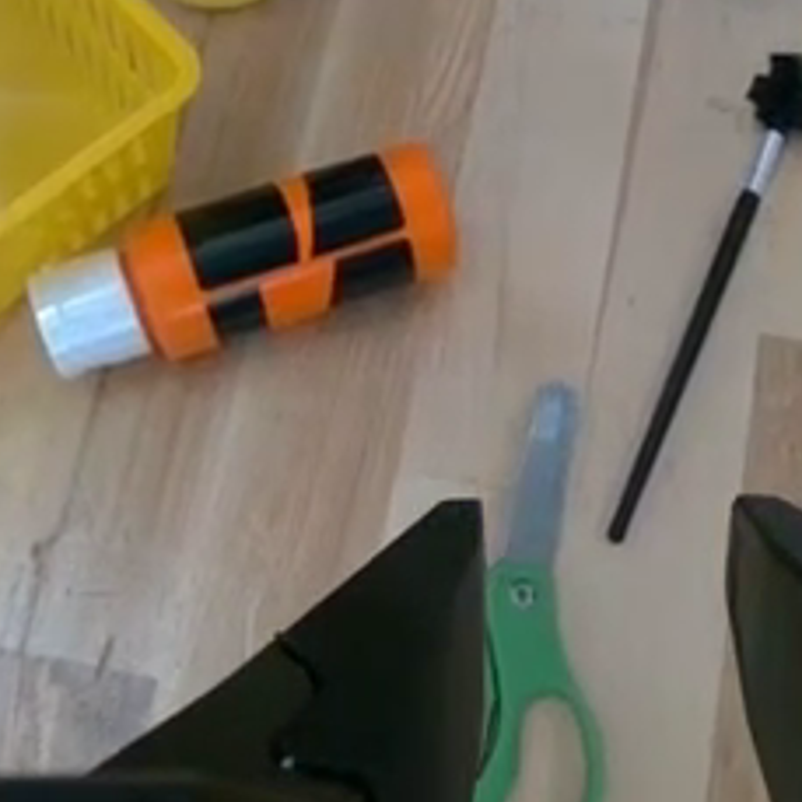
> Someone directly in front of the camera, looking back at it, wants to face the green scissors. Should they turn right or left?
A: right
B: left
B: left
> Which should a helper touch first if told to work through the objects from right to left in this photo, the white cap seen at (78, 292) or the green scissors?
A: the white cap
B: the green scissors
B: the green scissors
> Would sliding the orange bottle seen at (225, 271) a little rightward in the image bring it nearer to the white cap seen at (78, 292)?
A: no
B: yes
A: no
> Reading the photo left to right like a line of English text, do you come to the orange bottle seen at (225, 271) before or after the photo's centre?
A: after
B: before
B: before
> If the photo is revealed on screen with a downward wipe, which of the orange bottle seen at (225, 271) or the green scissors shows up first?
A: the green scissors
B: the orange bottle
B: the orange bottle
